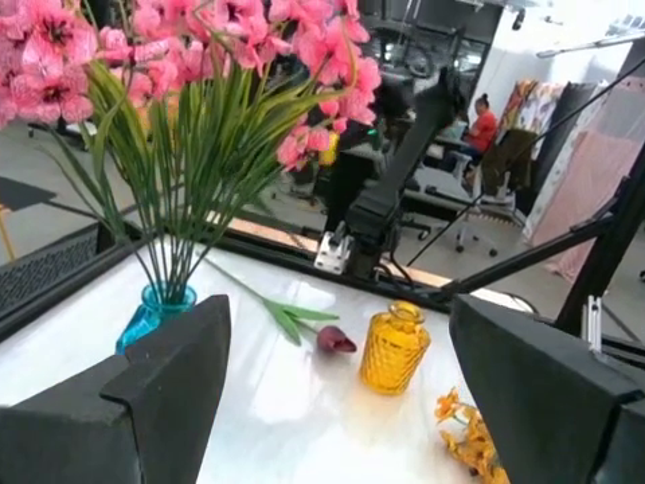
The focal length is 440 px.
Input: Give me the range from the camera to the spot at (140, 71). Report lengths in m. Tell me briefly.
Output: From the lens, the spot at (140, 71) is about 0.238 m away.
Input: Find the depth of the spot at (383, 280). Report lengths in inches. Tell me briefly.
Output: Measured from the camera, the spot at (383, 280) is 31.7 in away.
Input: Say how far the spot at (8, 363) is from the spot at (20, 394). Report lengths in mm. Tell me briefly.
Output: The distance from the spot at (8, 363) to the spot at (20, 394) is 48 mm.
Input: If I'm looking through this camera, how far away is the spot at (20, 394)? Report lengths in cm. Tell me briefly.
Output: The spot at (20, 394) is at a depth of 38.4 cm.
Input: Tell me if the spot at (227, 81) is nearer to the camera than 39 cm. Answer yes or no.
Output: Yes
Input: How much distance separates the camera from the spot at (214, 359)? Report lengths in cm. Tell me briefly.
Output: The z-distance from the camera to the spot at (214, 359) is 9.1 cm.
